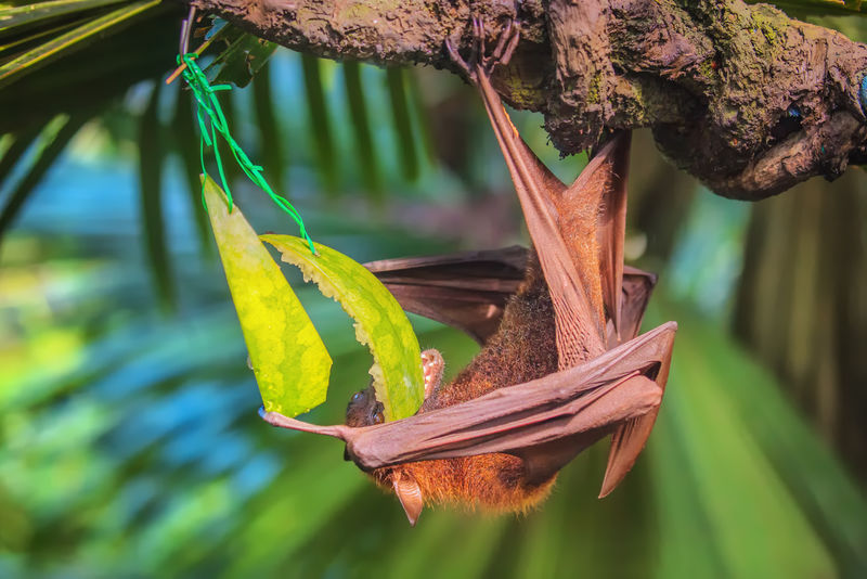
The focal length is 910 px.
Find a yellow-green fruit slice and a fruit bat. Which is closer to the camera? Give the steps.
Yellow-green fruit slice: pixel (367, 320), depth ≈ 55.1 cm
Fruit bat: pixel (522, 337), depth ≈ 72.0 cm
Comparison: 55.1 < 72.0
Closer to the camera: yellow-green fruit slice
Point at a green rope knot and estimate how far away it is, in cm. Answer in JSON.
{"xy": [221, 128], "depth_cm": 56.2}
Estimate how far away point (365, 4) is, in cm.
55.3
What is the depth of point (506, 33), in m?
0.572
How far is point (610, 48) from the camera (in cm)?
58.5
